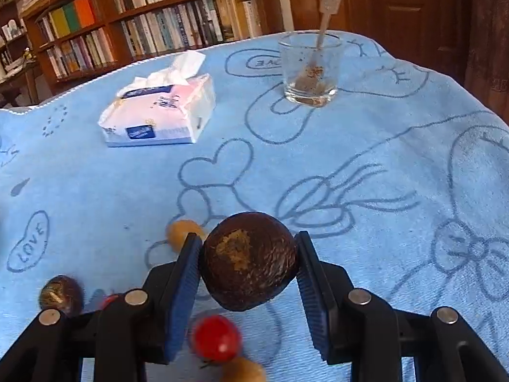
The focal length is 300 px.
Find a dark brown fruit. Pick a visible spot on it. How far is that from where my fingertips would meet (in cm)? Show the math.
Where the fingertips would meet: at (250, 246), depth ≈ 12.9 cm
Dark brown fruit: at (249, 254), depth ≈ 10.4 cm
Forward = object depth − fingertip depth = 10.4 − 12.9 = -2.5 cm
Right of the fingertips ≈ -0.1 cm
Down from the fingertips ≈ -0.4 cm
Straight-line distance = √(forward² + right² + down²) = √((-2.5)² + (-0.1)² + (-0.4)²) = 2.5 cm
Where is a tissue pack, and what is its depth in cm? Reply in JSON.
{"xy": [170, 114], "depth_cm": 30.6}
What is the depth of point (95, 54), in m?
1.52
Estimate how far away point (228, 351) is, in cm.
14.1
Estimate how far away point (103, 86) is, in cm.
47.3
